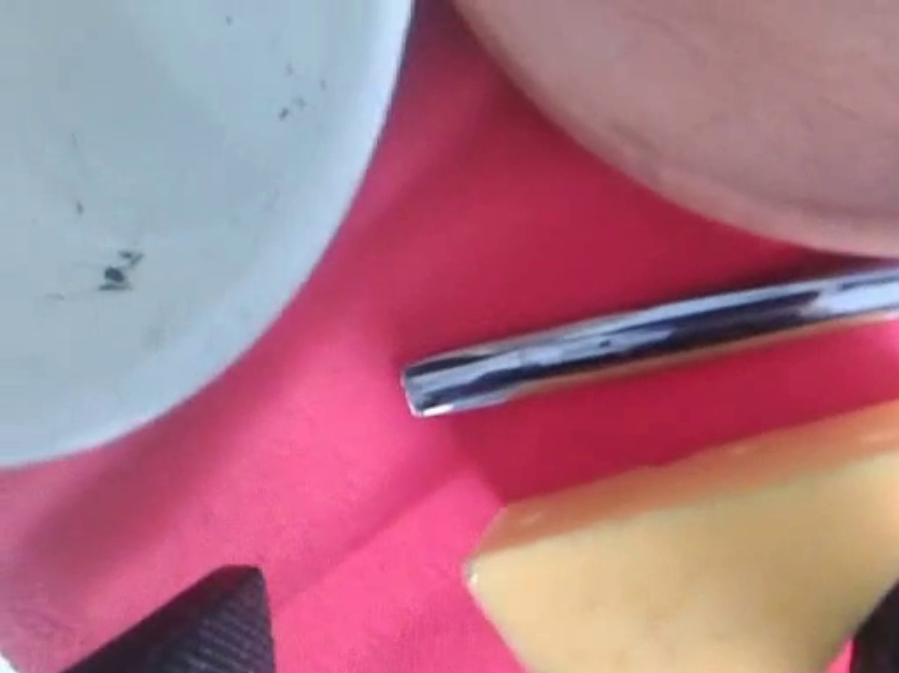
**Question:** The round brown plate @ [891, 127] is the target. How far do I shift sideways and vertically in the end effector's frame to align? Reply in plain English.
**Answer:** The alignment correction needed for the round brown plate @ [891, 127] in the end effector's frame is 4.6 cm right and 6.5 cm up.

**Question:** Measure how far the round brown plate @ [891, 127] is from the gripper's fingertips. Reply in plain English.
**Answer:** From the fingertips, the distance to the round brown plate @ [891, 127] comes to 8.4 cm.

